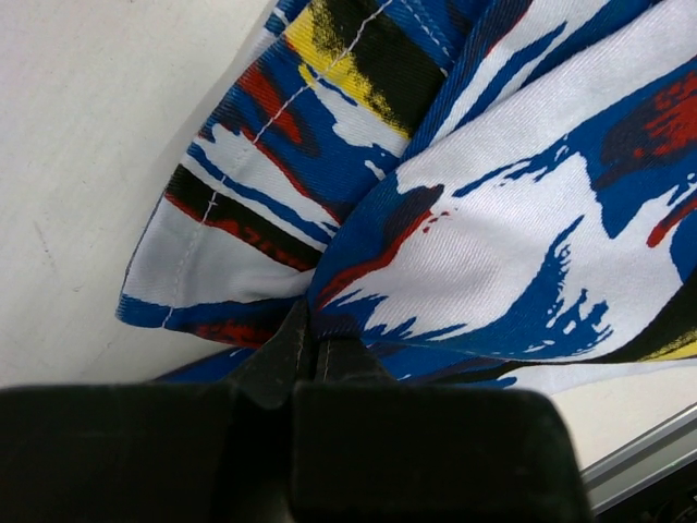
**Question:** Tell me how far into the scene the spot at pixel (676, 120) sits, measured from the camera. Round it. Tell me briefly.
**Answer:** The spot at pixel (676, 120) has a depth from the camera of 13 centimeters.

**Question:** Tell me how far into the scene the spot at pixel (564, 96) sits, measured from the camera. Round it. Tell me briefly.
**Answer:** The spot at pixel (564, 96) has a depth from the camera of 12 centimeters.

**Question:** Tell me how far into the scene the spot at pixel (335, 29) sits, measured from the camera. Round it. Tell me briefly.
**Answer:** The spot at pixel (335, 29) has a depth from the camera of 11 centimeters.

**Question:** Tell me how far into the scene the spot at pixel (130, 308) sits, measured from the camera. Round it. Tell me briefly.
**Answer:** The spot at pixel (130, 308) has a depth from the camera of 15 centimeters.

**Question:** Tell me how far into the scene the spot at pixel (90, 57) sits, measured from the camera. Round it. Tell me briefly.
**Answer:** The spot at pixel (90, 57) has a depth from the camera of 11 centimeters.

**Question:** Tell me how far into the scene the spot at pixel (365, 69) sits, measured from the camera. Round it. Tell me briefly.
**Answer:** The spot at pixel (365, 69) has a depth from the camera of 12 centimeters.

